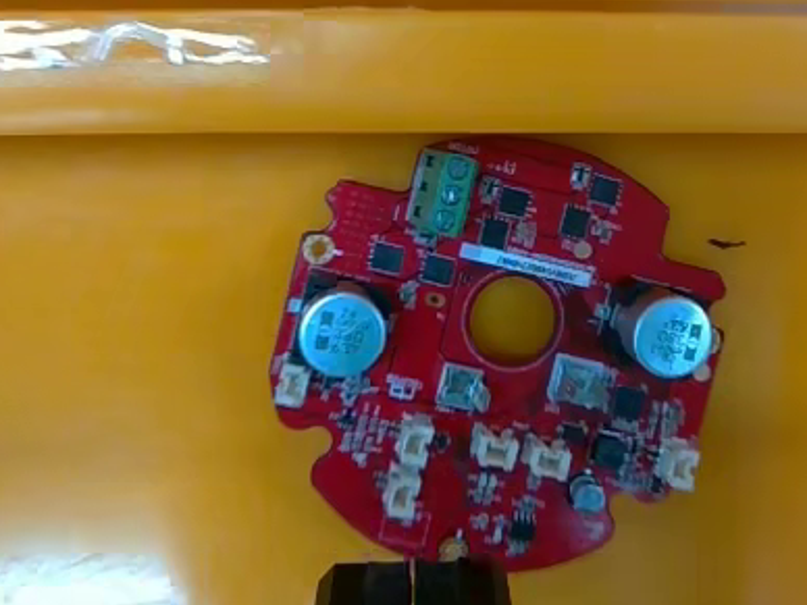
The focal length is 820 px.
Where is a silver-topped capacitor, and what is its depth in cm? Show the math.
Pixel: (342, 329)
Edge pixels: (309, 301), (372, 365)
Size in pixels = √((372 - 309)² + (365 - 301)²) = 90 px
Actual size ≈ 1.7 cm
Depth = focal length × actual size / size in pixels = 820 × 1.7 / 90 = 15.5 cm
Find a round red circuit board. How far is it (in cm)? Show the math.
Pixel: (417, 435)
Edge pixels: (286, 311), (709, 394)
Size in pixels = √((709 - 286)² + (394 - 311)²) = 431 px
Actual size ≈ 9.1 cm
Depth = focal length × actual size / size in pixels = 820 × 9.1 / 431 = 17.3 cm
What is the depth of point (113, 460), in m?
0.18
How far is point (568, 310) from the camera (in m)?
0.17
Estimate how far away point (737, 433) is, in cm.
18.6
